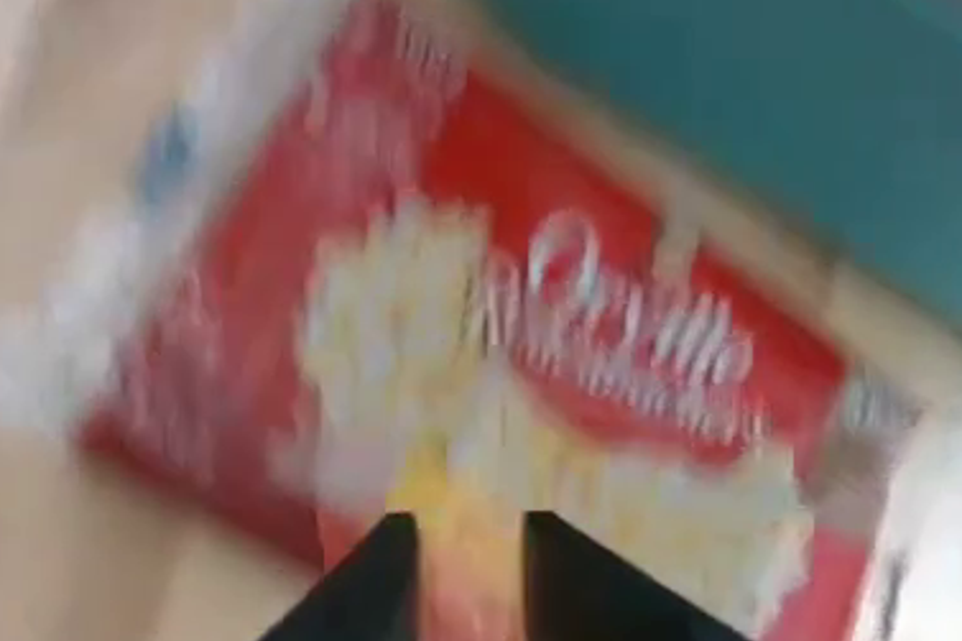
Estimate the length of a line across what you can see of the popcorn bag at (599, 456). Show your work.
True span: about 18.1 cm
Edge pixels: (145, 157), (850, 622)
Span in pixels = sqrt((850 - 145)^2 + (622 - 157)^2) = 845 px
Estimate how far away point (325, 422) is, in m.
0.145
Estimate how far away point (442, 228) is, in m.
0.158
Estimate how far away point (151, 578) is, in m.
0.139
